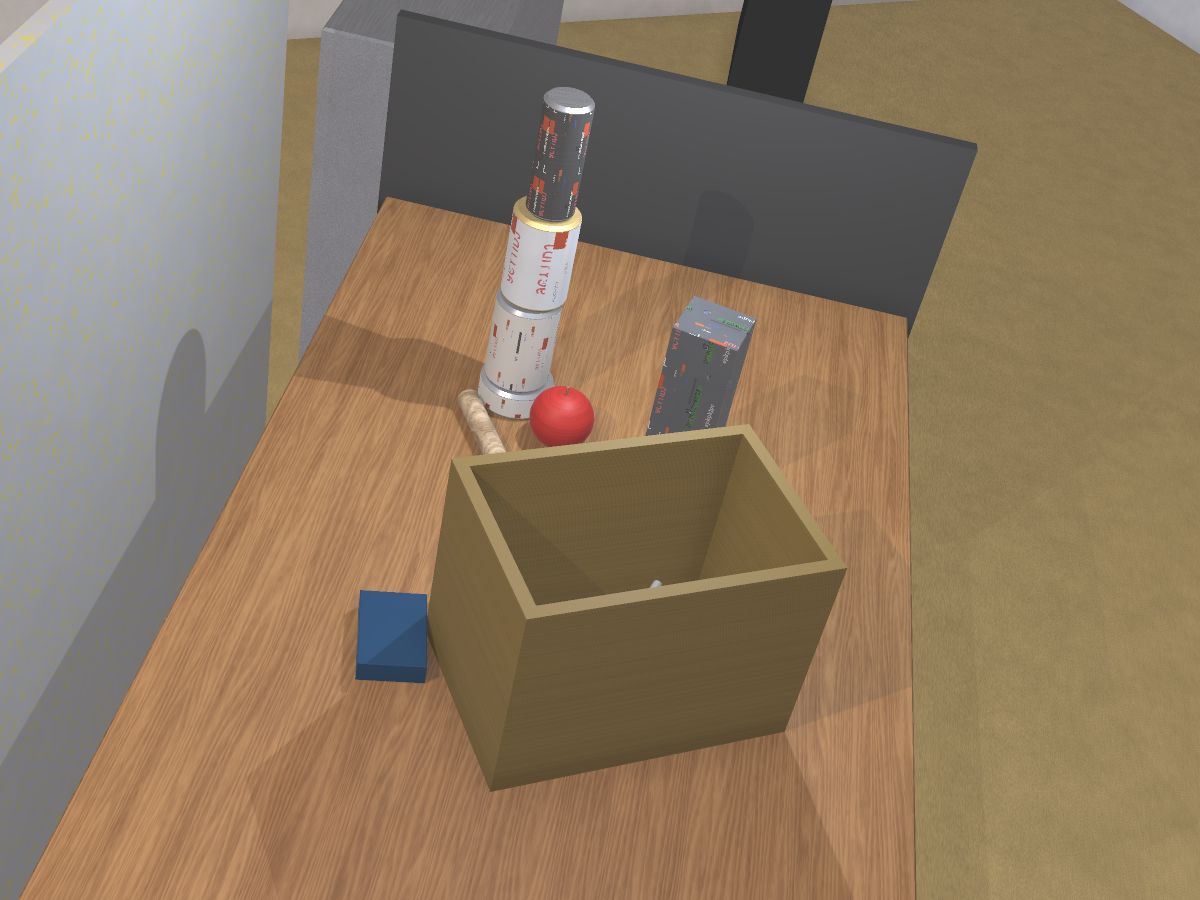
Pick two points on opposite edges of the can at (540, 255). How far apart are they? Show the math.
Physical size: about 7.2 cm
Opposite edges: (507, 249), (573, 262)
Size in the image = sqrt((573 - 507)^2 + (262 - 249)^2) = 67 px
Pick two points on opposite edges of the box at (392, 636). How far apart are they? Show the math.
Physical size: about 6.5 cm
Opposite edges: (357, 635), (426, 638)
Size in the image = sqrt((426 - 357)^2 + (638 - 635)^2) = 69 px
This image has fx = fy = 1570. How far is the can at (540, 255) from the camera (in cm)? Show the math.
Distance = focal length * physical size / size in the image = 1570 * 7.2 / 67 = 168.7 cm
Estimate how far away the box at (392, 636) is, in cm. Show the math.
Distance = focal length * physical size / size in the image = 1570 * 6.5 / 69 = 147.9 cm
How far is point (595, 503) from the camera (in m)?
1.48
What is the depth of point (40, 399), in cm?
145.7
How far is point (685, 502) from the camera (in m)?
1.52
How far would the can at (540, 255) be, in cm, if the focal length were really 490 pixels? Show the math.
Distance = focal length * physical size / size in the image = 490 * 7.2 / 67 = 52.7 cm
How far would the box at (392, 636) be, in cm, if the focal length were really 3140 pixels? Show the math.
Distance = focal length * physical size / size in the image = 3140 * 6.5 / 69 = 295.8 cm
